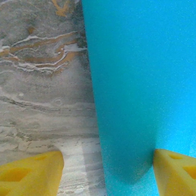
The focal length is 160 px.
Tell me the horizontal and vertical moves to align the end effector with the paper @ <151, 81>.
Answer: 2.3 centimetres right, 4.4 centimetres up
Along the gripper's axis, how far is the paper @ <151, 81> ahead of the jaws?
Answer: 0.9 centimetres
